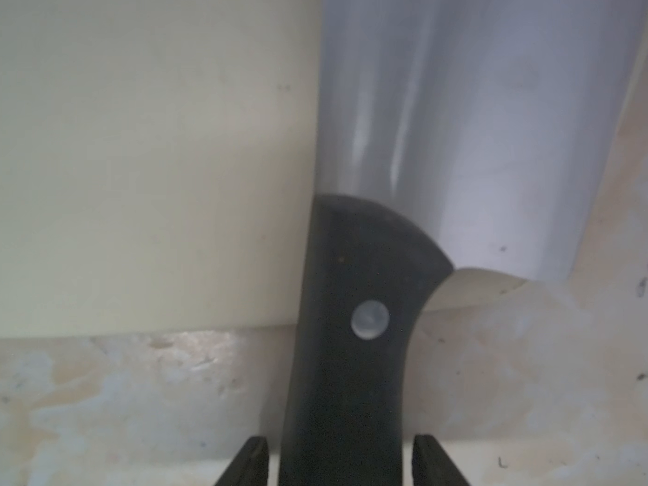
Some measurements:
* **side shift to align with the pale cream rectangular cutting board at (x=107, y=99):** left by 5 centimetres
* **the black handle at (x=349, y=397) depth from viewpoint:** 7 centimetres
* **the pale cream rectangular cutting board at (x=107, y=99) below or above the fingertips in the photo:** above
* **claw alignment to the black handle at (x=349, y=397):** right by 0 centimetres, then up by 3 centimetres
